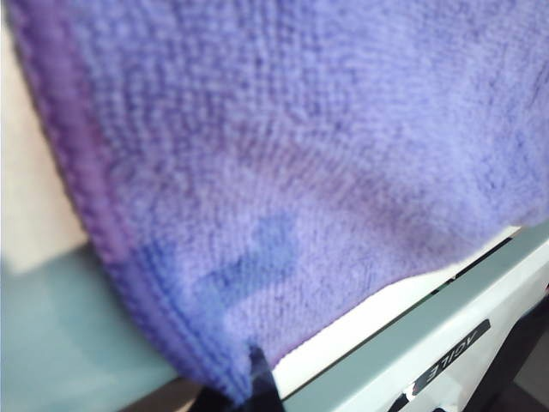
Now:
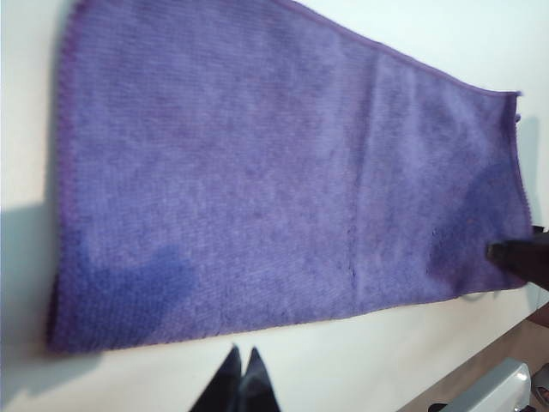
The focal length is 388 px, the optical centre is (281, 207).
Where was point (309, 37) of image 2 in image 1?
out of view
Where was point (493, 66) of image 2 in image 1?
out of view
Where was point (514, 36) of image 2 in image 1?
out of view
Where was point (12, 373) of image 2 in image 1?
out of view
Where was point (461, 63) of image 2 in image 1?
out of view
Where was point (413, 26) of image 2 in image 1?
out of view
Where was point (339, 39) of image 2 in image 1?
out of view
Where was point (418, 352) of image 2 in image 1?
out of view
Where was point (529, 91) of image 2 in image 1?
out of view
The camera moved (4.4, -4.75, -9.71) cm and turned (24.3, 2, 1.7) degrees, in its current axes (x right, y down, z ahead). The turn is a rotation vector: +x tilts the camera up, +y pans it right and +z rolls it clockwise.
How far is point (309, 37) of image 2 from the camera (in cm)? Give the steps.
In image 1: out of view, so can't triangulate
Depth by eye ≈ 17.6 cm
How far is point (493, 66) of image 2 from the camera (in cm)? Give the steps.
In image 1: out of view, so can't triangulate
Depth by eye ≈ 30.7 cm
